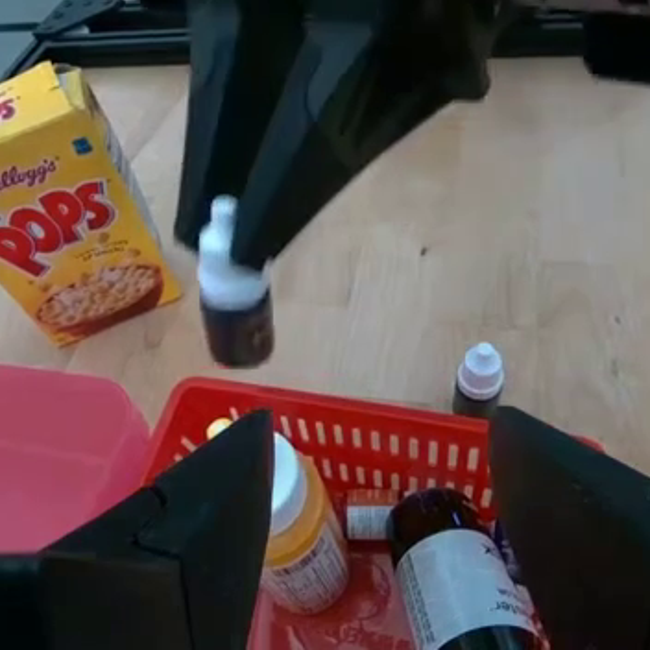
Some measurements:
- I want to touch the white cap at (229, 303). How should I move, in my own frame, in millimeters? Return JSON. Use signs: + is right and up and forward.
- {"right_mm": -33, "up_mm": 10, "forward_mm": 41}
